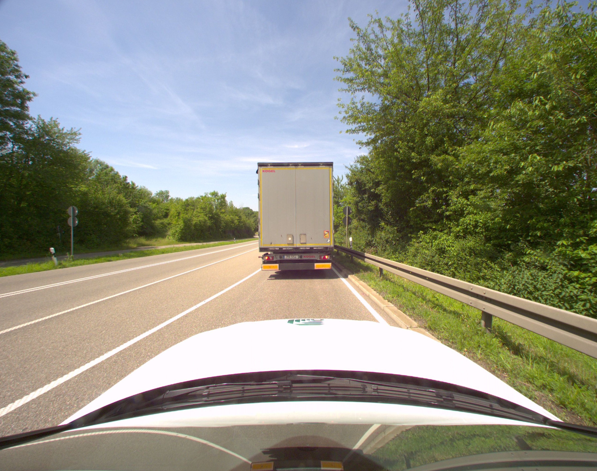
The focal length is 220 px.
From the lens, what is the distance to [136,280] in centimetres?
793

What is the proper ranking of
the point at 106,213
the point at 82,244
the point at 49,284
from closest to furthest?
the point at 49,284
the point at 82,244
the point at 106,213

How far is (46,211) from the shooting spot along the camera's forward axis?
63.5ft

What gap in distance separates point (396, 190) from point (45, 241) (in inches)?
1052

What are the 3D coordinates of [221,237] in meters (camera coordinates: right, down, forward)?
(-22.51, 0.85, 61.71)

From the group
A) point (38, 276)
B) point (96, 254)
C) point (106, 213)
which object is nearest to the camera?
point (38, 276)

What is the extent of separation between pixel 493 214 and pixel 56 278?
14.3 metres

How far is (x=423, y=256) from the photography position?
847 centimetres

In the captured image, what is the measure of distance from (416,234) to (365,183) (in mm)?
4865

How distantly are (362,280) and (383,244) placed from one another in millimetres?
7391

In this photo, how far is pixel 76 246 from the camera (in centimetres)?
2076

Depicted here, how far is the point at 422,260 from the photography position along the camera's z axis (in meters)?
8.42

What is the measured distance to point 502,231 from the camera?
5768mm

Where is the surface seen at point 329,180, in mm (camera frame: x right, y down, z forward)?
(918, -1785, 7585)

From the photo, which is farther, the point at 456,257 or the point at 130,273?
the point at 130,273

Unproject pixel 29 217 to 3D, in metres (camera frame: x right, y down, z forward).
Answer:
(-23.26, -1.41, 19.04)

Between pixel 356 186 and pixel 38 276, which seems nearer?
pixel 38 276

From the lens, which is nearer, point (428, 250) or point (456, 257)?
point (456, 257)

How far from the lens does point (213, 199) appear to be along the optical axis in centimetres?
5452

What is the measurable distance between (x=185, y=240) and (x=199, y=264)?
114ft

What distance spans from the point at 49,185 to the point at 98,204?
897cm

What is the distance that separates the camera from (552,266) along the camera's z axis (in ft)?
13.6

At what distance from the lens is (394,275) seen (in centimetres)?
671
